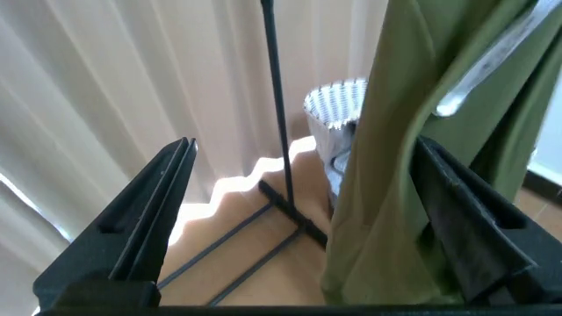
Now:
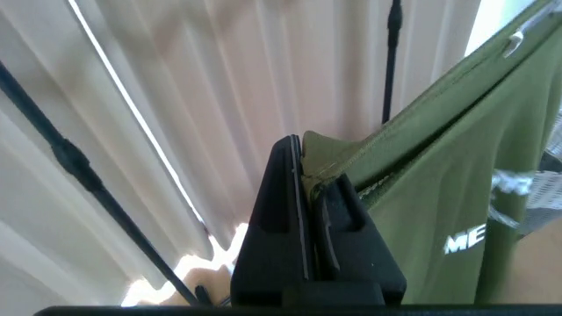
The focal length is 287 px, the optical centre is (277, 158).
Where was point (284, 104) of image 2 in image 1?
[163, 82]
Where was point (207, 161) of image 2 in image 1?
[58, 152]
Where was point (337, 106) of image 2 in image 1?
[237, 89]
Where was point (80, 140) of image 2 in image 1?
out of view
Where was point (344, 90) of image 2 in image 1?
[243, 70]
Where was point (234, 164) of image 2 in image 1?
[103, 157]
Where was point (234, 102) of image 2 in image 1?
[88, 77]
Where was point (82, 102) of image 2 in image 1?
out of view
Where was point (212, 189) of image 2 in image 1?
[74, 188]
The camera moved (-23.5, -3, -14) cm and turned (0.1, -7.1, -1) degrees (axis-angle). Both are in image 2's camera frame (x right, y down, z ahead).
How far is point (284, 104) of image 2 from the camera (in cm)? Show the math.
In image 1: (163, 82)
Lens distortion: small
Corrected for the turn = (163, 82) rotated by (-0.1, 7.1, 1) degrees = (204, 84)
Parallax in x = 204 - 284 = -80 px
Pixels from centre = 204 - 277 = -73 px
Depth = (focal length * move right - pixels from centre * move ahead) / parallax = (287 * (-23.5) - (-73) * (-14)) / (-80) = (-6744.5 - 1022) / (-80) = -7766.5 / (-80) = 97.1 cm
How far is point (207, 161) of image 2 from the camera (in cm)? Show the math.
In image 1: (58, 152)
Lens distortion: small
Corrected for the turn = (58, 152) rotated by (-0.1, 7.1, 1) degrees = (110, 150)
Parallax in x = 110 - 207 = -97 px
Pixels from centre = 110 - 277 = -167 px
Depth = (focal length * move right - pixels from centre * move ahead) / parallax = (287 * (-23.5) - (-167) * (-14)) / (-97) = (-6744.5 - 2338) / (-97) = -9082.5 / (-97) = 93.6 cm
